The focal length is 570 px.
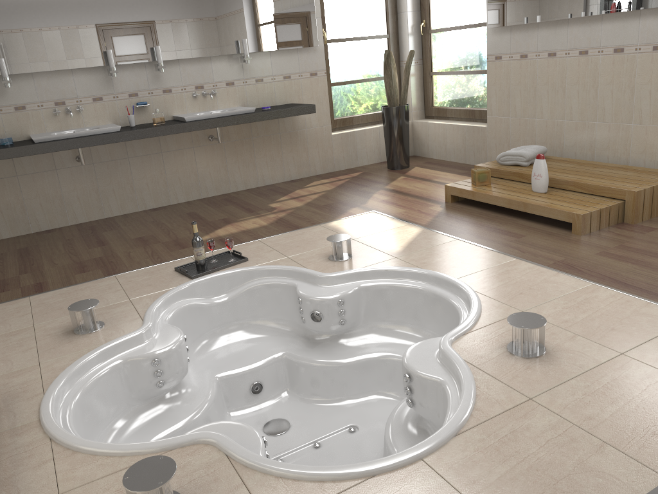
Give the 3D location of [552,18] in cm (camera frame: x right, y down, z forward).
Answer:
(179, -183, 456)

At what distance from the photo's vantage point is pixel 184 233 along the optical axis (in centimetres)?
444

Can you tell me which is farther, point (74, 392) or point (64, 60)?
point (64, 60)

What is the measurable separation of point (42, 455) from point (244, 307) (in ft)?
5.41

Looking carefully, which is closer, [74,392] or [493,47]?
[74,392]

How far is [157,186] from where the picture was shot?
17.5 ft

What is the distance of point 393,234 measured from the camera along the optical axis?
12.9 ft

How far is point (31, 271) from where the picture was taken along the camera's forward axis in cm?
392

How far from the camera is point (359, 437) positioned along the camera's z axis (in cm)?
289

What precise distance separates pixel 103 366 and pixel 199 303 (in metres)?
0.80

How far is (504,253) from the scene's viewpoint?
3363 mm

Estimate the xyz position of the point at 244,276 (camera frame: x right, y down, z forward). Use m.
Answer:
(-0.52, 0.18, 3.50)

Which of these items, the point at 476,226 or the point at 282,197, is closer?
the point at 476,226

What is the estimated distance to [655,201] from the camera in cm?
370

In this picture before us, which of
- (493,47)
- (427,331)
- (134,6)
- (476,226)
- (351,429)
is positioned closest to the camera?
(351,429)

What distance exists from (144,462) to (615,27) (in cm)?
432

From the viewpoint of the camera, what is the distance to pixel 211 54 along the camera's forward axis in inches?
206

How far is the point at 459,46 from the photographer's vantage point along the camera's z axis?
5.92 m

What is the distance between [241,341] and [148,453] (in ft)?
5.13

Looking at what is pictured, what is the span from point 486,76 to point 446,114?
70 cm

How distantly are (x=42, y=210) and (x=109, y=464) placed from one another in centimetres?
365

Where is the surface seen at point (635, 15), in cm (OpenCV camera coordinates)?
(219, -165, 406)

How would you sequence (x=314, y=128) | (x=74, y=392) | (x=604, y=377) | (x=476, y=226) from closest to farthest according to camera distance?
(x=604, y=377) < (x=74, y=392) < (x=476, y=226) < (x=314, y=128)
